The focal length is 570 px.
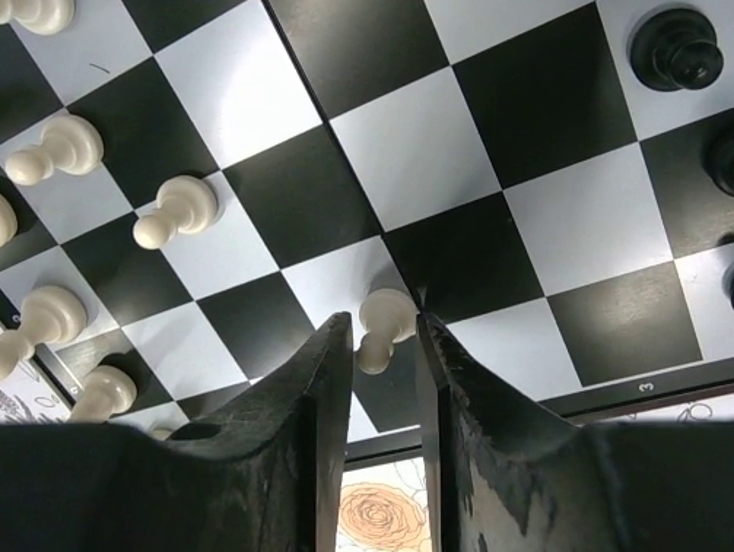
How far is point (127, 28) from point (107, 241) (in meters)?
0.062

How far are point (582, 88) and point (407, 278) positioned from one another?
6.3 centimetres

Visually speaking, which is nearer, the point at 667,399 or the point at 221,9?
the point at 221,9

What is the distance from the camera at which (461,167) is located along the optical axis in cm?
13.4

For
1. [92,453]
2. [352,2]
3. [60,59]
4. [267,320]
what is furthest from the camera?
[267,320]

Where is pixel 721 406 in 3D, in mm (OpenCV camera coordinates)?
(107, 40, 169)

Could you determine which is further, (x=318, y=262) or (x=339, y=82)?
(x=318, y=262)

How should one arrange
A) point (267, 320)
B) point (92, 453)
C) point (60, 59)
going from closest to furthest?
1. point (92, 453)
2. point (60, 59)
3. point (267, 320)

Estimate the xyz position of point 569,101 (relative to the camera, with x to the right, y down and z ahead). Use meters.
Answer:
(0.044, -0.038, 0.121)

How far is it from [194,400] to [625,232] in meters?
0.144

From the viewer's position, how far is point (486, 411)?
83 millimetres

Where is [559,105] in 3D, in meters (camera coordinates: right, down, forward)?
(0.042, -0.037, 0.122)

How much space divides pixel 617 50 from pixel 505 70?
2.3 cm

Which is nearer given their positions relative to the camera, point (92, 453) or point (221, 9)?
point (92, 453)

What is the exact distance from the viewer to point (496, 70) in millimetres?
121

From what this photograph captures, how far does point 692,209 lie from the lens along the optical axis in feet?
0.415

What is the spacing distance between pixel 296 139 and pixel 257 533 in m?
0.100

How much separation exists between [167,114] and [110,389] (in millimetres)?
95

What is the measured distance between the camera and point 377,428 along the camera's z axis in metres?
0.183

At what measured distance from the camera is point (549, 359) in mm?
155

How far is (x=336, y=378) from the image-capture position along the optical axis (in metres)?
0.126

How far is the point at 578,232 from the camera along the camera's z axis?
135 mm

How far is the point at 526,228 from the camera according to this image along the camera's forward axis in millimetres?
138
